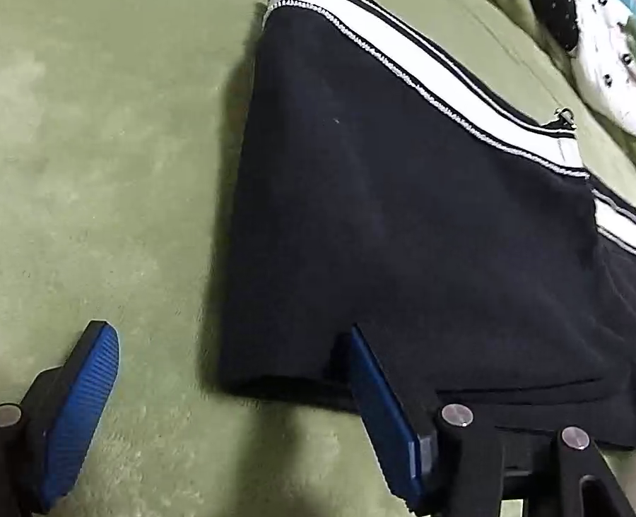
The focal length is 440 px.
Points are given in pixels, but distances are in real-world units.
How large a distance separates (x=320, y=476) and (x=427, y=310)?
0.077 m

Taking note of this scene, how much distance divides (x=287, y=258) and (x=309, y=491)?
0.255ft

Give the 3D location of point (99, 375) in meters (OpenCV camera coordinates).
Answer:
(-0.053, 0.030, 0.095)

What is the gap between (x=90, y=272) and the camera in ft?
0.396

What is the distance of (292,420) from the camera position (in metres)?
0.137

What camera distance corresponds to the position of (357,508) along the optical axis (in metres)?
0.135

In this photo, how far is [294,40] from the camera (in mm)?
191

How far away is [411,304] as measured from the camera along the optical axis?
0.550 ft

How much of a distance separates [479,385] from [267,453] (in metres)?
0.098

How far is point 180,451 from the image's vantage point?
0.113 meters

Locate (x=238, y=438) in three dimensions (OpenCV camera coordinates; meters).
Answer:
(-0.022, 0.056, 0.125)

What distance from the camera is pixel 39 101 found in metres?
0.135

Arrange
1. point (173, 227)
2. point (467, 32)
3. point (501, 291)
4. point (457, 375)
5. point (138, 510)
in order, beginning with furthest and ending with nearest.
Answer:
point (467, 32) → point (501, 291) → point (457, 375) → point (173, 227) → point (138, 510)

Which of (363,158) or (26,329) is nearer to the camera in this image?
(26,329)

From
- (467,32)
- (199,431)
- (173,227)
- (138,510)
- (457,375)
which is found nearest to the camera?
(138,510)

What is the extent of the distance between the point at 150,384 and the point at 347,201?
0.309 feet

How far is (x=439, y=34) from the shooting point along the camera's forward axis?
1.326 ft

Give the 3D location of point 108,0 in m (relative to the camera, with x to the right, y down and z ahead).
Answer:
(-0.107, -0.138, 0.182)

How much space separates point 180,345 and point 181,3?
0.647 feet

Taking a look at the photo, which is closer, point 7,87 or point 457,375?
point 7,87

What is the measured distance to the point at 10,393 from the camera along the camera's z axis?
3.63 inches

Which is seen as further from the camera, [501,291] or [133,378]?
[501,291]

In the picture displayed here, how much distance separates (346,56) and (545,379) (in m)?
0.198
